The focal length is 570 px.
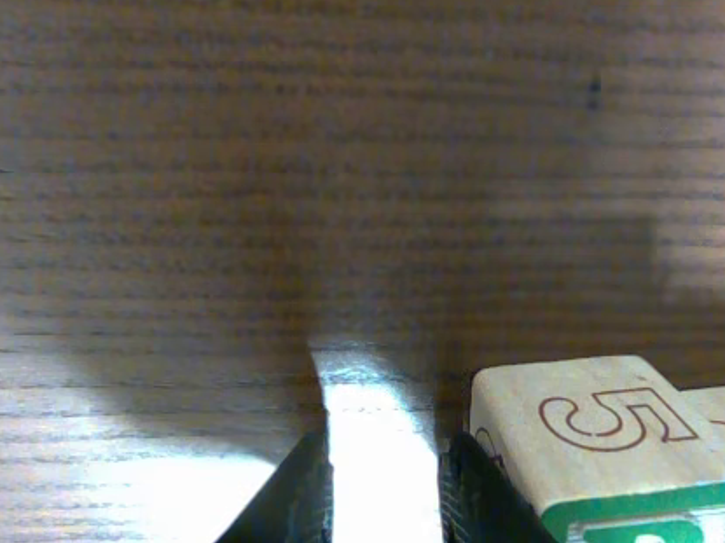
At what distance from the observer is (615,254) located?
0.088 m

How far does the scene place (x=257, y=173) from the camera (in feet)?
0.260

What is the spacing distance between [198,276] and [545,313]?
0.055m

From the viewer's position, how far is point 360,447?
98 millimetres

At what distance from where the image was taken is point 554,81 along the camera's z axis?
7.8 centimetres

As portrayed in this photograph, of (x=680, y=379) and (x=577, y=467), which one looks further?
(x=680, y=379)

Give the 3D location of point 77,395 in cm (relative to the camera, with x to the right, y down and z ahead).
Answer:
(-4.4, 1.9, 9.0)

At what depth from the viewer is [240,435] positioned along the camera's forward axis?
95mm

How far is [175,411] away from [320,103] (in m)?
0.054

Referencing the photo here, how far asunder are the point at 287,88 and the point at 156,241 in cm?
2.9

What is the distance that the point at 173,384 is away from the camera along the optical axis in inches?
3.56

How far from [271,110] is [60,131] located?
2.8 cm

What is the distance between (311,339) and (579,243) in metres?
0.044

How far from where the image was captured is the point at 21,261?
0.266 ft

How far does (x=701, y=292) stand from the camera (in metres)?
0.092

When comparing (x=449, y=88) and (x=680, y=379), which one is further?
(x=680, y=379)

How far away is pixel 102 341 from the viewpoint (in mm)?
87

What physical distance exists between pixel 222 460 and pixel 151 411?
0.58 inches

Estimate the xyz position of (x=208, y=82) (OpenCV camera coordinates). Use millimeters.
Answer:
(-20, -25, 74)

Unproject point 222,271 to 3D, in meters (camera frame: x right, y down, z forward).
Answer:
(-0.020, 0.000, 0.084)
